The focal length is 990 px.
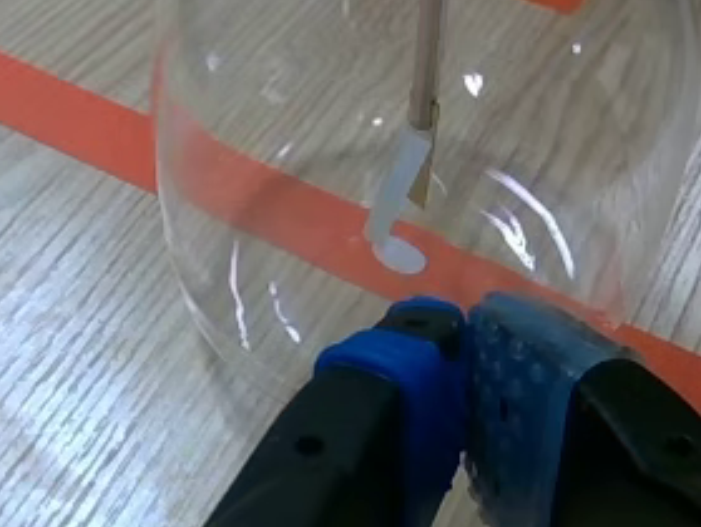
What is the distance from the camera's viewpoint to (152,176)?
0.23 m

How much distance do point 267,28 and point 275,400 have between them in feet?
0.26

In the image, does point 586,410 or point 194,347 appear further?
point 194,347

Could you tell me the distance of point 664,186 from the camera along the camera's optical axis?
9.15 inches

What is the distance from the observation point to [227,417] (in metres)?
0.19

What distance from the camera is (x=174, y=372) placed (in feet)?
0.65

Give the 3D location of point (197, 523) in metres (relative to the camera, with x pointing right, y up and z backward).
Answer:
(-0.028, -0.047, -0.177)

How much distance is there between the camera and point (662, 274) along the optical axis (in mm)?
218

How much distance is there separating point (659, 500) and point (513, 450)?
0.101 feet

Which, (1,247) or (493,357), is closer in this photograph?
(493,357)

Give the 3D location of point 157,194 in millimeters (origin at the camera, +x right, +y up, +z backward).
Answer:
(-44, 16, -227)

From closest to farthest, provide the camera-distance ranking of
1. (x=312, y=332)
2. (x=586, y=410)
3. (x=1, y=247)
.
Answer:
1. (x=586, y=410)
2. (x=312, y=332)
3. (x=1, y=247)

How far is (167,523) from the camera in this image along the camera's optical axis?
17.9 centimetres

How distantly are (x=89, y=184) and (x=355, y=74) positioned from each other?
0.11 m

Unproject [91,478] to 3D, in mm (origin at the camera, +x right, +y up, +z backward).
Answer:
(-48, -40, -184)

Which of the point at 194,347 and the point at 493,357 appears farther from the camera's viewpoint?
the point at 194,347

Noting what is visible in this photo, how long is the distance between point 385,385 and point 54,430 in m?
0.10

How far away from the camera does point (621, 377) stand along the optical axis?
111mm

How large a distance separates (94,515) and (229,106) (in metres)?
0.08

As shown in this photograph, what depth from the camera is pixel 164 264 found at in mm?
215

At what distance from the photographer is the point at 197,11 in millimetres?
148

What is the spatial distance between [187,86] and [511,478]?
76mm

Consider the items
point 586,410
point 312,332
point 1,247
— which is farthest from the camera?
point 1,247
